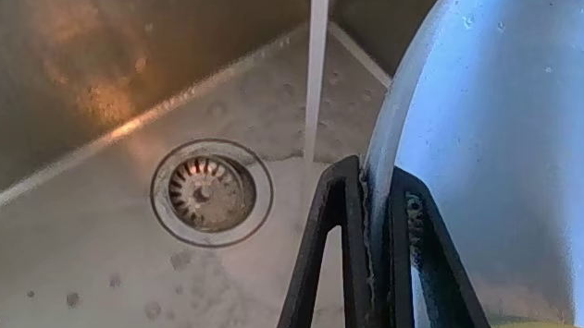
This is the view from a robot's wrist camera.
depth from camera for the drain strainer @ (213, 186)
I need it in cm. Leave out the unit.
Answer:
61.2
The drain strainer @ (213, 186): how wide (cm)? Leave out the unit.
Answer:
12.0
